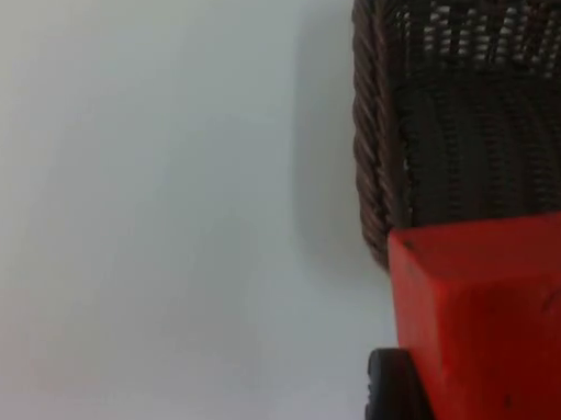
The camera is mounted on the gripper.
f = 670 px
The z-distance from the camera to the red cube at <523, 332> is 3.3 inches.
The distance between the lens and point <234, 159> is 14.9 inches.
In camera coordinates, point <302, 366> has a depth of 12.9 inches.
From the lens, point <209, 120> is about 15.3 inches away.
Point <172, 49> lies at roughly 16.1 inches from the camera.
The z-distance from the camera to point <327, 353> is 13.0 inches.
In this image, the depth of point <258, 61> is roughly 16.2 inches.
